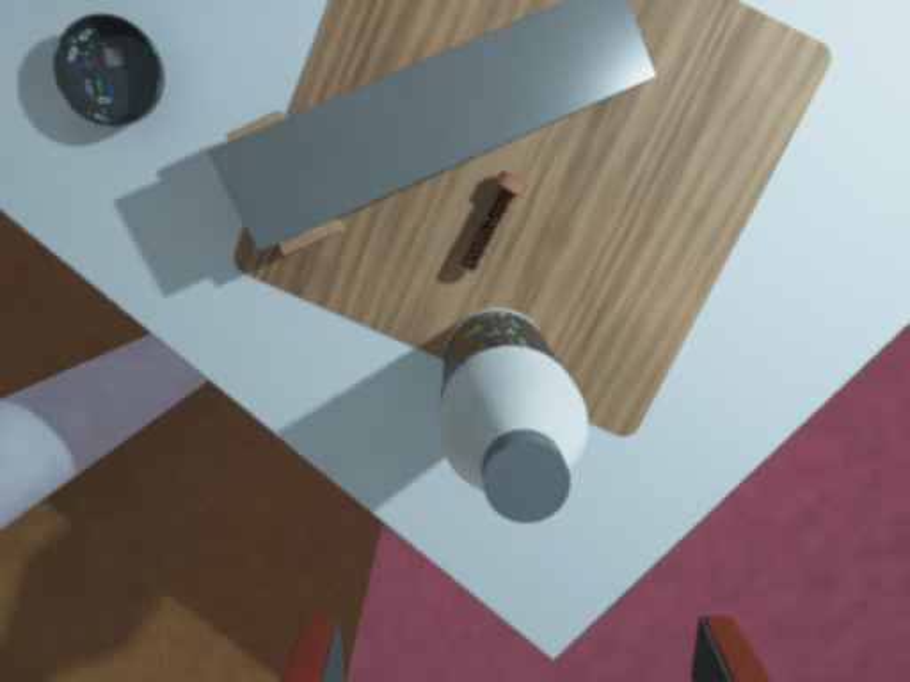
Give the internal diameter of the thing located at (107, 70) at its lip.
about 0.055m

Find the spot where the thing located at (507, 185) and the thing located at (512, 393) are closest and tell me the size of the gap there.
about 0.023m

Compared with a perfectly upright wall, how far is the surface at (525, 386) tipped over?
about 27 degrees

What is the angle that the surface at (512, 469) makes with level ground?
about 0 degrees

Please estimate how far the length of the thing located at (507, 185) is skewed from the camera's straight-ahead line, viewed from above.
about 28 degrees

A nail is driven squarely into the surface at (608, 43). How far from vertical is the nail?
about 11 degrees

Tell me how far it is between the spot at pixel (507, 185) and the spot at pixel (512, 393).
about 0.155m

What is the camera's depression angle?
about 78 degrees

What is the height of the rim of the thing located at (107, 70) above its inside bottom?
about 0.017m

